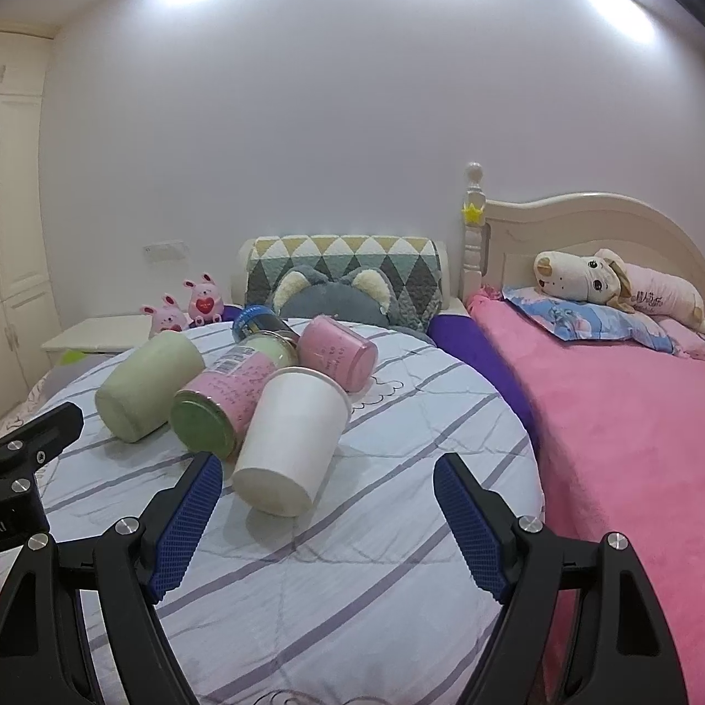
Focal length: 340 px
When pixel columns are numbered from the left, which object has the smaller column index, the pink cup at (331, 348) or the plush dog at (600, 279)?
The pink cup.
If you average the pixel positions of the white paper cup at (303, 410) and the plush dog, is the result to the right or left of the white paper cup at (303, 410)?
Right.
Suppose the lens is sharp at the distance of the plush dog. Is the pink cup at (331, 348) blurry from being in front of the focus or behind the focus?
In front of the focus.
